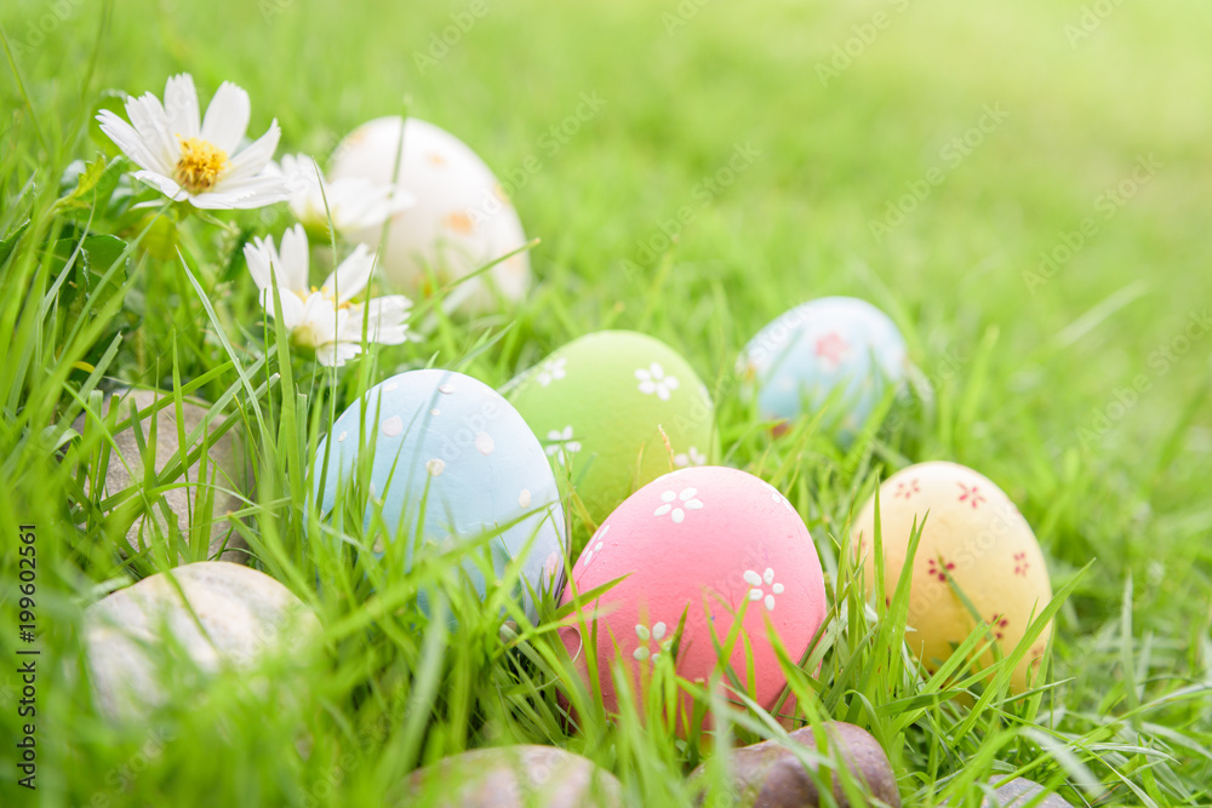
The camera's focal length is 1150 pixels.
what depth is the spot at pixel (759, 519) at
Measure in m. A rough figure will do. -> Looks like 0.20 m.
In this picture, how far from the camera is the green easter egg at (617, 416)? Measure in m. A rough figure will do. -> Maybe 0.23 m.
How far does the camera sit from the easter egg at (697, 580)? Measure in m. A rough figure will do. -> 0.20 m from the camera.
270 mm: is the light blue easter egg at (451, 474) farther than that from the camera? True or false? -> False.
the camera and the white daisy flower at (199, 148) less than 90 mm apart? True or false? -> False.
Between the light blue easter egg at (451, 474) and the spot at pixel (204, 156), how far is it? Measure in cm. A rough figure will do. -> Looks like 7 cm.
